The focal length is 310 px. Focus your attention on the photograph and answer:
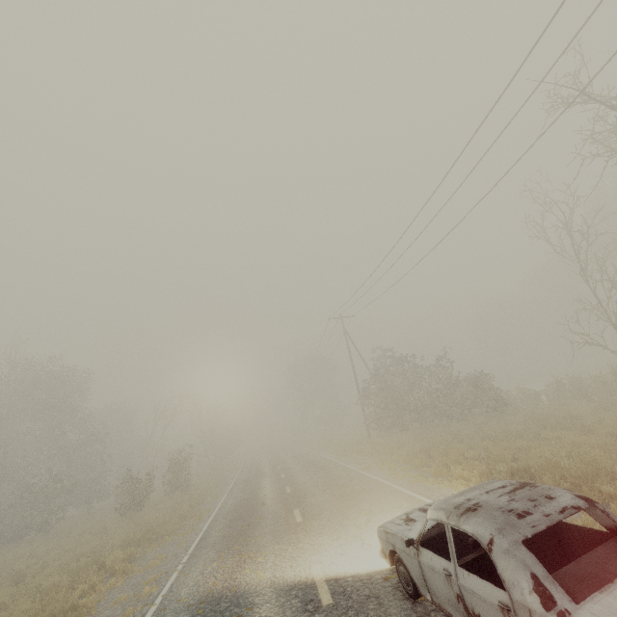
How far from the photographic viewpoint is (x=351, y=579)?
221 inches

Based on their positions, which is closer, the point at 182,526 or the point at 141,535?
the point at 141,535

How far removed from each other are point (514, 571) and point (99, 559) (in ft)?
47.4

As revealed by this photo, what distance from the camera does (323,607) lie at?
5020mm

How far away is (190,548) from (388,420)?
724 inches

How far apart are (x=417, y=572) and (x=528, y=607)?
1.94 meters

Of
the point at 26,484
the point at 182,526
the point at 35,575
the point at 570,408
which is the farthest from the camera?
the point at 26,484

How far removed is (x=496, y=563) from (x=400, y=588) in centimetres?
281

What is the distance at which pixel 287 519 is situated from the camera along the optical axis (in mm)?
10273

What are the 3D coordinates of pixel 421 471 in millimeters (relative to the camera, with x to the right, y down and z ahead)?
(4644, 6700, 12648)

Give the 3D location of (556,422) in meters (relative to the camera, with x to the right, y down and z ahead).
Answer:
(11.00, 5.06, 13.67)

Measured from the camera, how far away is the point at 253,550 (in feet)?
27.4

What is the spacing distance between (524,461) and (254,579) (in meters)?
8.07

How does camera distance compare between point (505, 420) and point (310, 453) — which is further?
point (310, 453)

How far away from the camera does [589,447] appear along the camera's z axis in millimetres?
8859

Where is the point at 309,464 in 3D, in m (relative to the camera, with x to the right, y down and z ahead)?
(0.10, 10.96, 21.72)

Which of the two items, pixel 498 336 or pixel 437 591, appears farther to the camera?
pixel 498 336

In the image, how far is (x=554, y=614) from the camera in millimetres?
2523

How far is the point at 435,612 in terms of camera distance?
4270 millimetres

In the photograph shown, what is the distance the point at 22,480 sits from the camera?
21688mm

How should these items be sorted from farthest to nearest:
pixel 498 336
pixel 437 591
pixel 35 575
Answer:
pixel 498 336, pixel 35 575, pixel 437 591

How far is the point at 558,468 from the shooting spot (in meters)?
8.00

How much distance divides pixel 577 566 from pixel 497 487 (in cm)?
106
